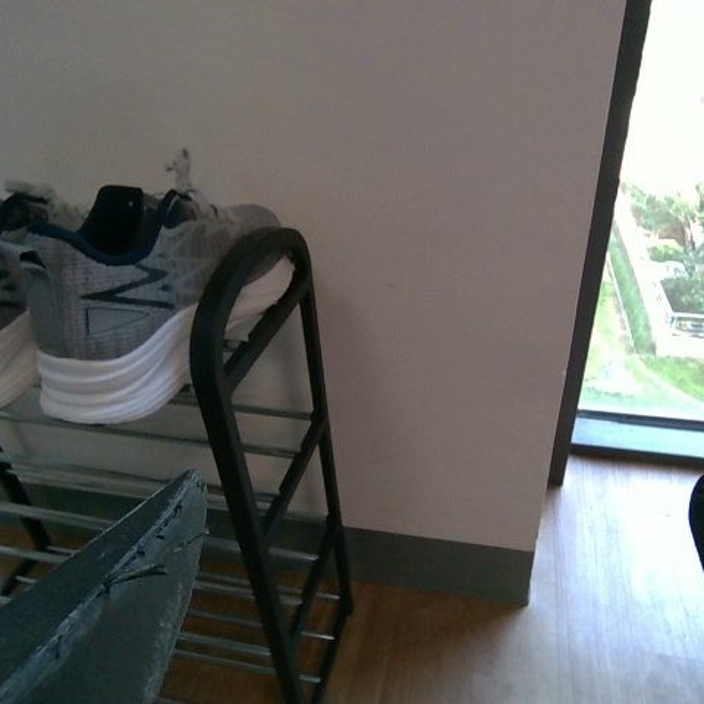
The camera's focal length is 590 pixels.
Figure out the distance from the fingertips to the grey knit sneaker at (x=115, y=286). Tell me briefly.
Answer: 0.307 metres from the fingertips.
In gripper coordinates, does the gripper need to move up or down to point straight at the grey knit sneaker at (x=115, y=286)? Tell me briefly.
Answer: Go down.
